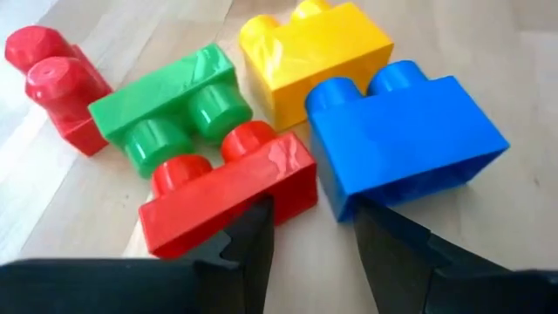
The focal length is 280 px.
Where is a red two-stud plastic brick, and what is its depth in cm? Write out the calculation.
Position in the image: (231, 188)
Opposite edges: (139, 213), (311, 157)
Span in the image = sqrt((311 - 139)^2 + (213 - 157)^2) = 181 px
Actual span ≈ 6.5 cm
Distance from the camera = focal length * actual span / span in the image = 280 * 6.5 / 181 = 10.1 cm
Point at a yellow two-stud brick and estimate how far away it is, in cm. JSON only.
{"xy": [312, 52], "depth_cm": 13.3}
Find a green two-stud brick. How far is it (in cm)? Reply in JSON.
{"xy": [170, 110], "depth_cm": 12.4}
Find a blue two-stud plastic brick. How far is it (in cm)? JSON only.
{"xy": [403, 139], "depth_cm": 10.7}
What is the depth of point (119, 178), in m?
0.14
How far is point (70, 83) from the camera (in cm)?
12.7
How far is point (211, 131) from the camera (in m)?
0.13
